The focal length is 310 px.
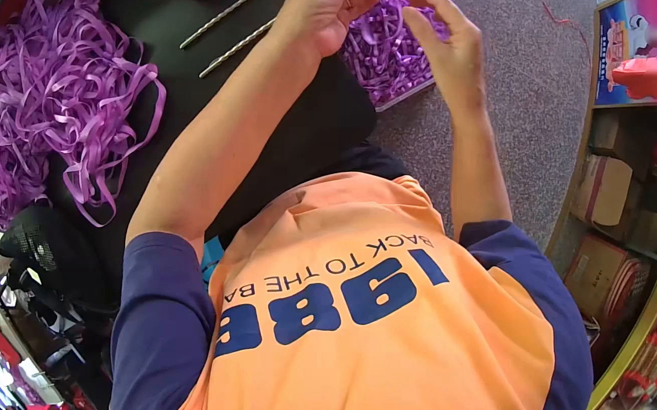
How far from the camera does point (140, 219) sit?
9.87 inches

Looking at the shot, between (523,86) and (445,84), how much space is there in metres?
1.123

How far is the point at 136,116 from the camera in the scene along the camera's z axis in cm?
36.4

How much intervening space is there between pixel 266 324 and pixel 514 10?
1477 mm

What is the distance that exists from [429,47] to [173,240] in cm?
29.3

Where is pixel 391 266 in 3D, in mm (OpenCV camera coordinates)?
(53, 52, 253)

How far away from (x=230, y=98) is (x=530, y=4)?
1506mm

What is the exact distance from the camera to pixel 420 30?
0.241 metres

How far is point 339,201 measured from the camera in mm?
414

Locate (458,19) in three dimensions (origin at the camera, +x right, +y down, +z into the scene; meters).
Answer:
(0.126, -0.165, 0.231)

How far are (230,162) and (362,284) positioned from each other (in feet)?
0.500

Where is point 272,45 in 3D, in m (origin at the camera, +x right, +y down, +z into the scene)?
(-0.043, -0.126, 0.218)

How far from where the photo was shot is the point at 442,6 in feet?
0.760

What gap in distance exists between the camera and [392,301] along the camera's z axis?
22.9 cm

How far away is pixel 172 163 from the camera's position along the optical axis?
240mm

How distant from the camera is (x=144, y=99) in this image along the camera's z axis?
35.7 centimetres

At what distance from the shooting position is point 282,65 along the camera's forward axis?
0.226 m
